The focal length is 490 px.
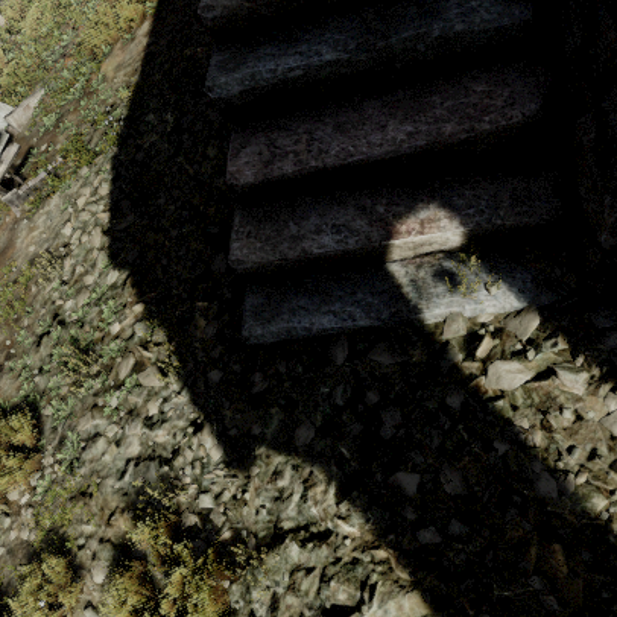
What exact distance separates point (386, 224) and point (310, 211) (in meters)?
0.61

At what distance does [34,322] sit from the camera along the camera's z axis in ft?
17.0

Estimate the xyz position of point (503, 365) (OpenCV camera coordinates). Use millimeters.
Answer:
(1246, 366, 3089)

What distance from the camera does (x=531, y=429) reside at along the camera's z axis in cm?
291

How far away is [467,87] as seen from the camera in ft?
11.0

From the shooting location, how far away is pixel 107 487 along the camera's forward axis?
156 inches

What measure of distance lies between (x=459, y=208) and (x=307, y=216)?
110cm

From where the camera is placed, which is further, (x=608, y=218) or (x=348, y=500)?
(x=348, y=500)

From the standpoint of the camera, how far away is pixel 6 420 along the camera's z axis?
4.70 metres

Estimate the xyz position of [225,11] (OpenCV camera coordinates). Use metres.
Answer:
(-0.61, -2.20, 3.71)

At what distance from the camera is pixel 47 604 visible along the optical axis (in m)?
3.75

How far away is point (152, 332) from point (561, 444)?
11.1ft

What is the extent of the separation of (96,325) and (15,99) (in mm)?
4665

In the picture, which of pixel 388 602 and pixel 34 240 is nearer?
pixel 388 602

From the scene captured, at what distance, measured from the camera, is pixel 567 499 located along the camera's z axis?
2711 millimetres

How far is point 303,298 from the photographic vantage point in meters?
3.79

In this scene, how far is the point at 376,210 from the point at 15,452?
3.77 metres

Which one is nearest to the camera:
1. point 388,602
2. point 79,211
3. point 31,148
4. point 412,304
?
point 388,602

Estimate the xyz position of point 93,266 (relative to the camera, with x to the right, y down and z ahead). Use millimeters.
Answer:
(-2261, -435, 5140)

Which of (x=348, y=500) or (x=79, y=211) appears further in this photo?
(x=79, y=211)

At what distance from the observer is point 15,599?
3.72m

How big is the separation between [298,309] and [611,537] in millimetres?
2412

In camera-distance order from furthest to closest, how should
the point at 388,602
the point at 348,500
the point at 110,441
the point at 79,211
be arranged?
1. the point at 79,211
2. the point at 110,441
3. the point at 348,500
4. the point at 388,602
